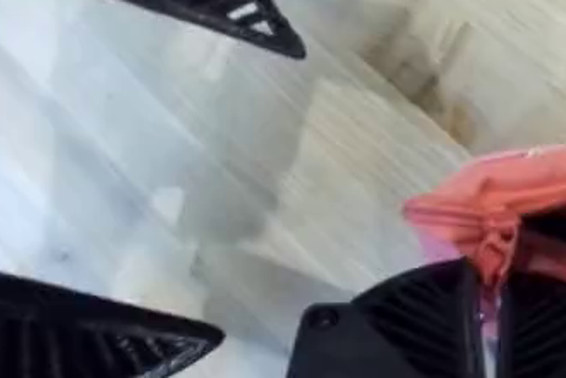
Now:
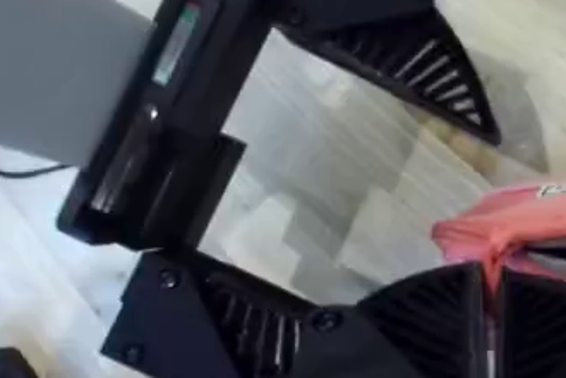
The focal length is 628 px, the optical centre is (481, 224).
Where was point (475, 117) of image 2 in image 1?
moved
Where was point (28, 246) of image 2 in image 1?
out of view
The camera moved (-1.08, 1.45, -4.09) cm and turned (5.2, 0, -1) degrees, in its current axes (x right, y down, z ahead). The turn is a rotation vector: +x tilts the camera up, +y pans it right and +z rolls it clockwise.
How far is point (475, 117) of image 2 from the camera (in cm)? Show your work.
Same point in image 1: it moved, so can't triangulate
Depth ≈ 26.3 cm
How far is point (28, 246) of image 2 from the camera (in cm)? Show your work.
Same point in image 1: out of view, so can't triangulate
Depth ≈ 42.1 cm
